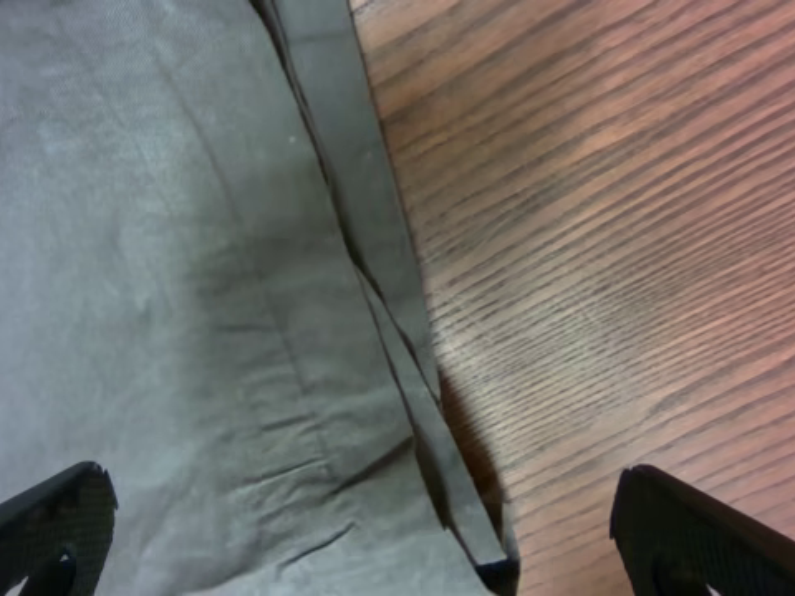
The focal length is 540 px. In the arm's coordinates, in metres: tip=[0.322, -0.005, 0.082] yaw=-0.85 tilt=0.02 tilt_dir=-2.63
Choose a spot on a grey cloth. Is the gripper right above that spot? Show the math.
Grey cloth: at (115, 308)
Where the gripper would land: (365, 295)
Offset right in the picture ≈ -0.086 m
Offset up in the picture ≈ -0.011 m
Picture right, in the arm's axes = (cos(yaw), sin(yaw)) = (cos(-0.85), sin(-0.85)) = (0.660, -0.751)
Picture up, in the arm's axes = (-sin(yaw), cos(yaw)) = (0.751, 0.660)
Move = offset right · picture right + offset up · picture up = -0.086 · (0.660, -0.751) + (-0.011) · (0.751, 0.660) = (-0.065, 0.057) m
Goal = tip + move = (0.322, -0.005) + (-0.065, 0.057) = (0.257, 0.052) m
Distance to move = √((-0.065)² + 0.057²) = 0.086 m
Lined up (within 0.02 m)? 0.086 ≥ 0.02, so no
